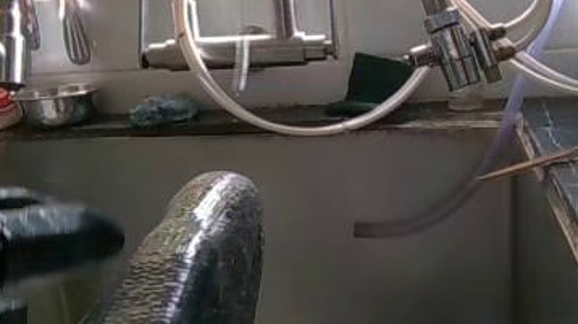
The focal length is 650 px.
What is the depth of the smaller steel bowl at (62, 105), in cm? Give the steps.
Real size ≈ 7.0 cm
Edge pixels: (23, 110), (92, 102)
Apparent size = √((92 − 23)² + (110 − 102)²) = 69 px
Depth = focal length × real size / apparent size = 650 × 7.0 / 69 = 65.9 cm
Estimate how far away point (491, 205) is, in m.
0.58
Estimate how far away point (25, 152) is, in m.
0.65
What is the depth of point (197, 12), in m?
0.65
